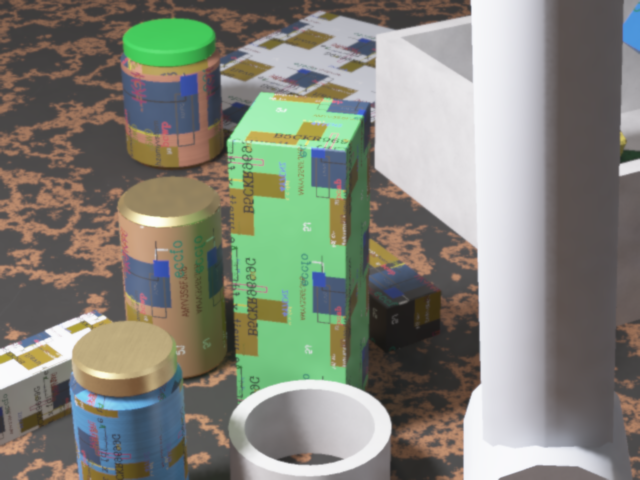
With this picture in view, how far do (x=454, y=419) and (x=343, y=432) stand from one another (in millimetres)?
84

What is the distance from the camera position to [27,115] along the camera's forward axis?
4.560ft

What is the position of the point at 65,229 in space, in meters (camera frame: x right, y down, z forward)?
(-0.200, -0.008, 1.197)

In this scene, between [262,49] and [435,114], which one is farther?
[262,49]

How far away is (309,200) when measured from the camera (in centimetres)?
86.7

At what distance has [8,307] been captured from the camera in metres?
1.094

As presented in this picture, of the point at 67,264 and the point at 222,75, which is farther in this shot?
the point at 222,75

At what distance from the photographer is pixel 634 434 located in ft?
3.132

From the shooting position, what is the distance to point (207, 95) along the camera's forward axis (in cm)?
126.5

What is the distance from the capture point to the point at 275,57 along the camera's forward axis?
1508 millimetres

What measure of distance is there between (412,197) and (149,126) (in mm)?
227

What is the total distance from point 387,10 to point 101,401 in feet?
2.948

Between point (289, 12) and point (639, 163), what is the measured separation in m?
0.676

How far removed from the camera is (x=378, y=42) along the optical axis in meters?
1.232

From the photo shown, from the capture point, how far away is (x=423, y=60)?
3.880ft

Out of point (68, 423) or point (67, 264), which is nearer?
point (68, 423)

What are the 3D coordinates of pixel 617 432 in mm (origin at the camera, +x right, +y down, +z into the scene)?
(148, 95, 755)
